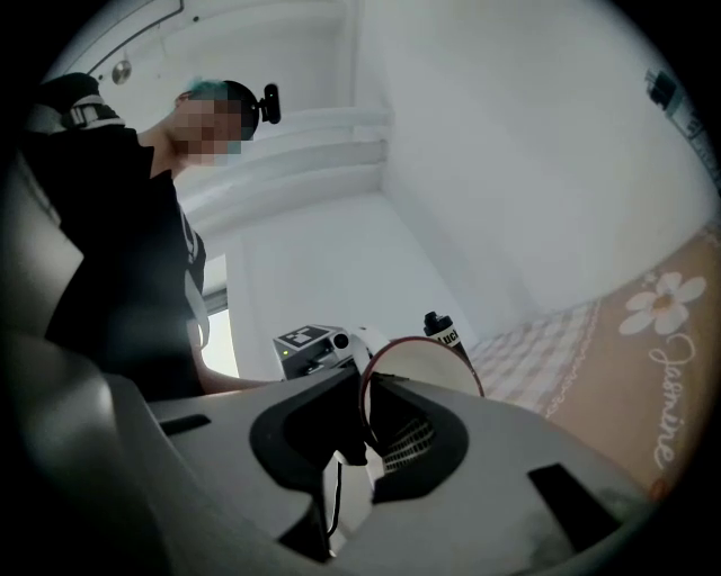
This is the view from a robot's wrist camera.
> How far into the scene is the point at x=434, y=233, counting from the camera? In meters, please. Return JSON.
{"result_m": 0.779}
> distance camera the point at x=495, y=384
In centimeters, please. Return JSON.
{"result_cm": 28.4}
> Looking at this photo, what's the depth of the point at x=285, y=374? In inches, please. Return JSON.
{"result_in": 6.2}
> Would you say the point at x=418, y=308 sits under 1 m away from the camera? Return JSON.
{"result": true}
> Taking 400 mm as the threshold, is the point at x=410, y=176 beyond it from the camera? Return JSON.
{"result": true}
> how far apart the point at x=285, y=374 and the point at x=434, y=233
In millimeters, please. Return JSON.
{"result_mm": 834}
